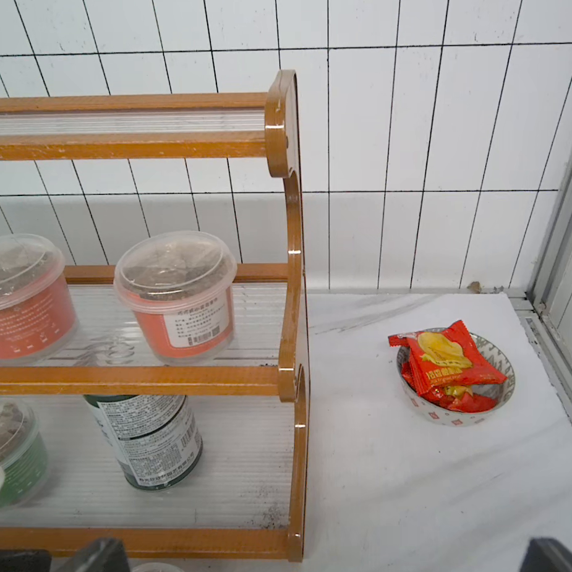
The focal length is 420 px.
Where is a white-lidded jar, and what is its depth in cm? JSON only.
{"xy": [174, 273], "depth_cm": 27.2}
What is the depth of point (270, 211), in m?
0.60
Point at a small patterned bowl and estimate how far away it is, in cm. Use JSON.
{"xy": [429, 412], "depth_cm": 40.7}
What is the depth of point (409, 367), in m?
0.42
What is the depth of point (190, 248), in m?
0.29
